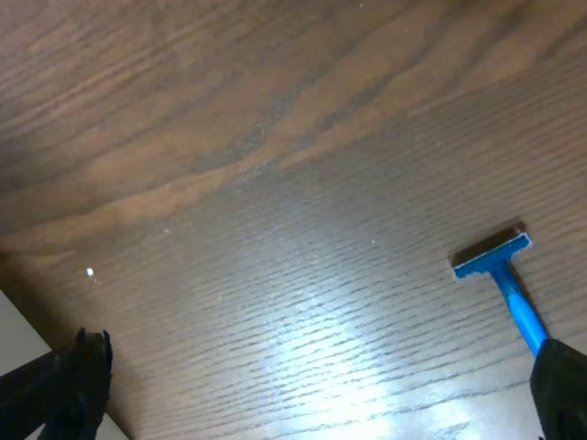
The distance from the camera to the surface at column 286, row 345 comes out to 10.4 inches.
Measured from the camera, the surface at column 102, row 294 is 11.0 inches away.
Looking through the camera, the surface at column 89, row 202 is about 10.5 inches away.
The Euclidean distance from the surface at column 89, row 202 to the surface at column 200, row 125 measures 3.4 inches.
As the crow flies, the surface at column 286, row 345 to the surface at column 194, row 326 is 2.3 inches.
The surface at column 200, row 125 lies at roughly 9.6 inches from the camera.
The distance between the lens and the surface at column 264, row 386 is 10.7 inches.
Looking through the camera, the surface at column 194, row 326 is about 10.7 inches away.
